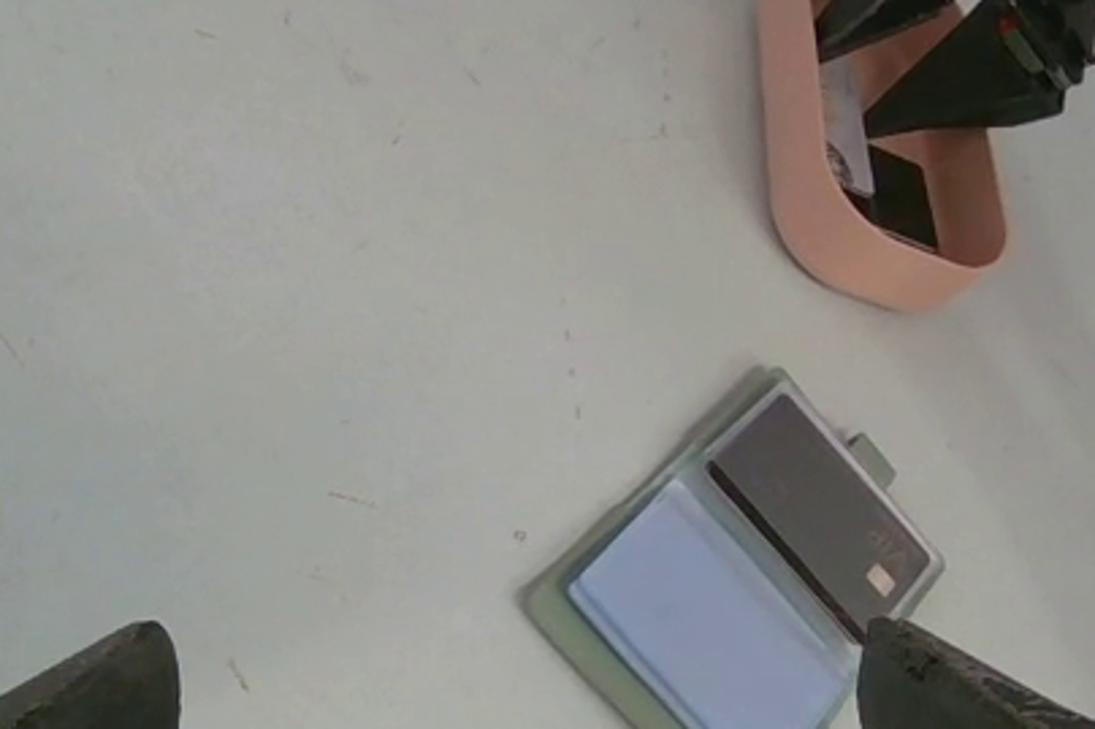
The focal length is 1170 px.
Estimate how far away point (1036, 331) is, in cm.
55.6
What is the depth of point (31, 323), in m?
0.34
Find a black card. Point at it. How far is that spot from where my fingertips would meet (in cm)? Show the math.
Where the fingertips would meet: at (516, 647), depth ≈ 14.9 cm
Black card: at (814, 505), depth ≈ 42.8 cm
Forward = object depth - fingertip depth = 42.8 - 14.9 = 27.9 cm
Right of the fingertips ≈ 10.6 cm
Down from the fingertips ≈ -1.9 cm
Total distance = sqrt(forward^2 + right^2 + down^2) = sqrt(27.9^2 + 10.6^2 + (-1.9)^2) = 29.9 cm
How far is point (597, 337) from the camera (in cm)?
43.5
